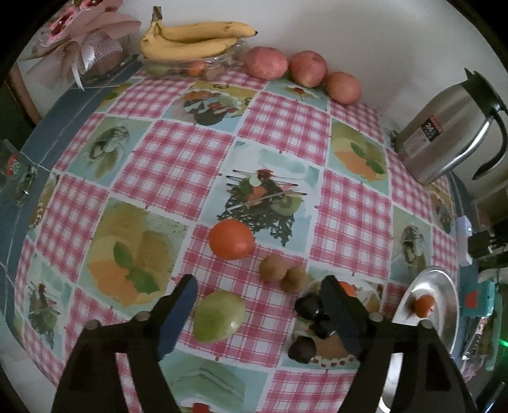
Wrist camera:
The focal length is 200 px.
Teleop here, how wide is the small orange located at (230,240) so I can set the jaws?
Around 38 mm
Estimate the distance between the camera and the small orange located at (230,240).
Around 160 mm
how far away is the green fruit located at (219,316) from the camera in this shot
Around 140 mm
